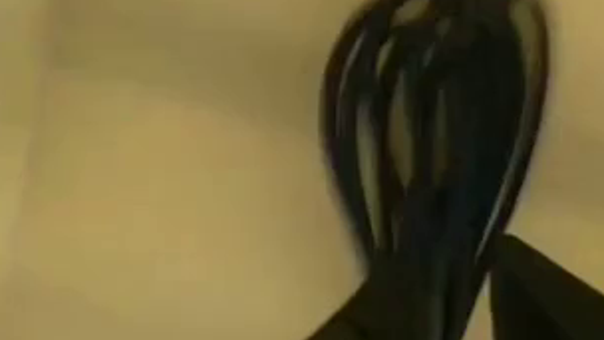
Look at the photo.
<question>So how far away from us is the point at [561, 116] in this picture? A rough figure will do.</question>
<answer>14cm.</answer>
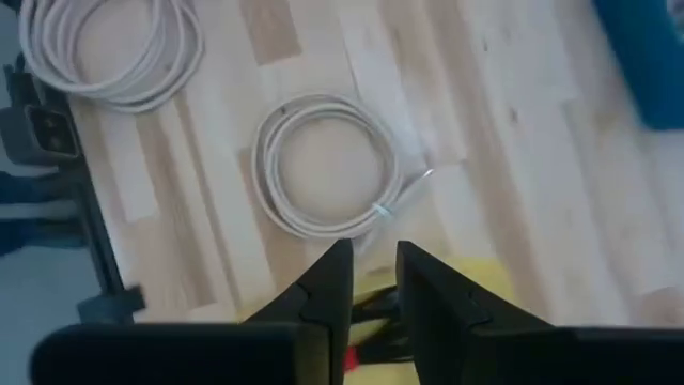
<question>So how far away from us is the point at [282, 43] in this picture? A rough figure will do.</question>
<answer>34cm.</answer>
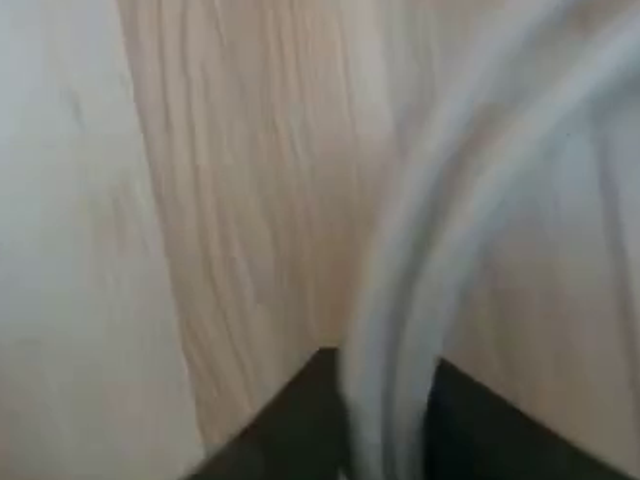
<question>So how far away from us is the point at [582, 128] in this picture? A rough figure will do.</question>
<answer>10cm.</answer>
